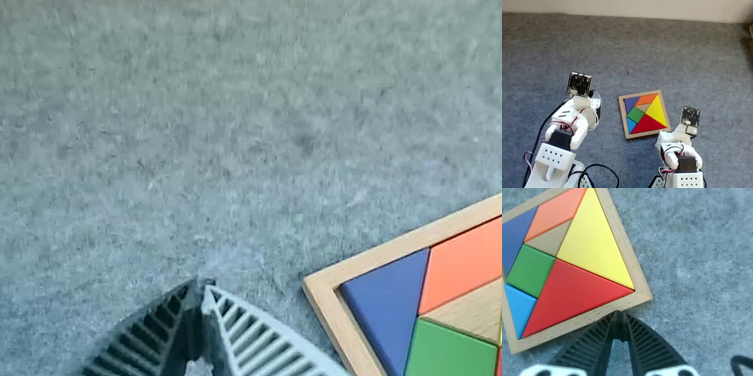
Prompt: In this picture, how far from the camera is pixel (98, 103)? [cm]
Response: 28.3

Prompt: Tell me the distance between the tray at (321, 306) and pixel (98, 103). [cm]
Response: 16.5

Prompt: In this picture, how far from the camera is the tray at (321, 306)? [cm]
Response: 22.3

Prompt: pixel (12, 25) further than 20 centimeters from cam
Response: Yes

Prompt: Pixel (195, 104) nearer to the lens than pixel (155, 221)?
Response: No

